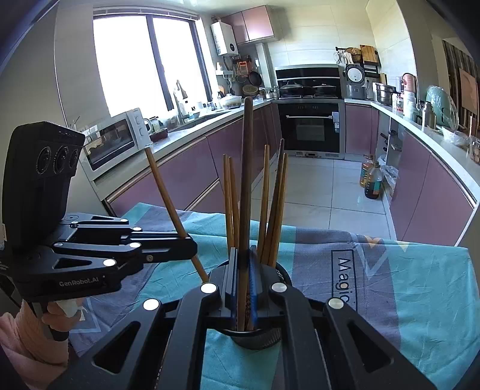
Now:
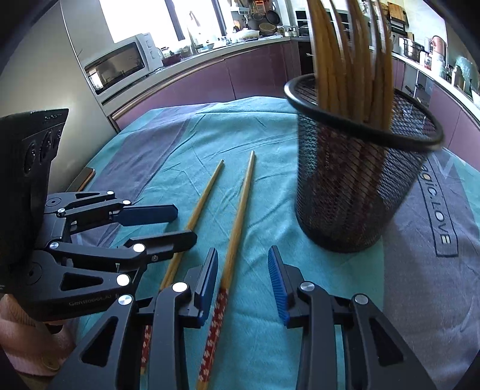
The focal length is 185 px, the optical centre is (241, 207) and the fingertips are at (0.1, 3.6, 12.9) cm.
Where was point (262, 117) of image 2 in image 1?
[217, 244]
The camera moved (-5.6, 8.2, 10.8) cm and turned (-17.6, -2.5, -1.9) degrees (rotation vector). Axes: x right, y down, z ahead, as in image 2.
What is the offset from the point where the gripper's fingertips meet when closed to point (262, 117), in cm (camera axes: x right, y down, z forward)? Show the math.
Match in image 1: (217, 244)
Lens distortion: too large to triangulate
Depth ≈ 22.7 cm
Right of the camera ≈ 2.8 cm
Down from the camera ≈ -12.1 cm
From the fingertips = (right, down, depth) − fingertips = (2.8, -12.1, 22.7) − (0.1, 3.6, 12.9) = (2.7, -15.7, 9.8) cm
Between the fingers? no
